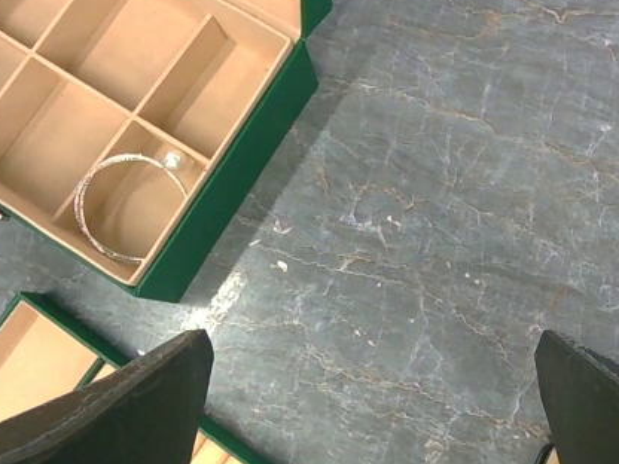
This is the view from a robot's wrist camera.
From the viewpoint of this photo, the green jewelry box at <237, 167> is 0.341 m away.
